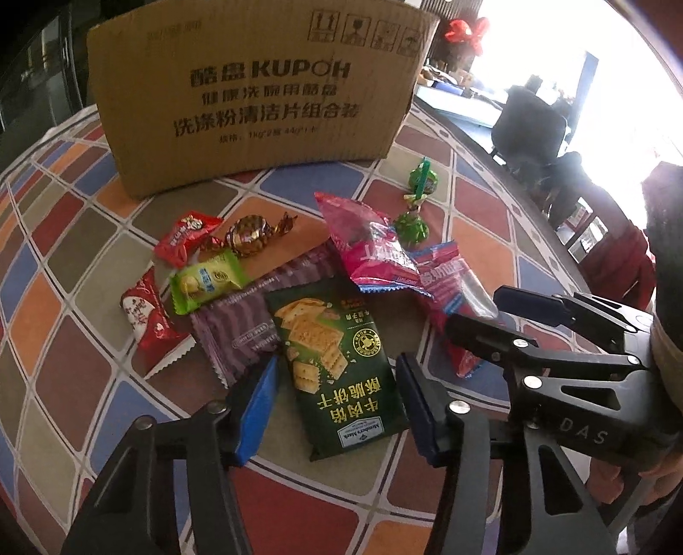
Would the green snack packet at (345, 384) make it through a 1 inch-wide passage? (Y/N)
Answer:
N
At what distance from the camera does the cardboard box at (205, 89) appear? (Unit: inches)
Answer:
4.3 inches
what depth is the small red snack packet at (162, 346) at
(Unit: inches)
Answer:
4.0 inches
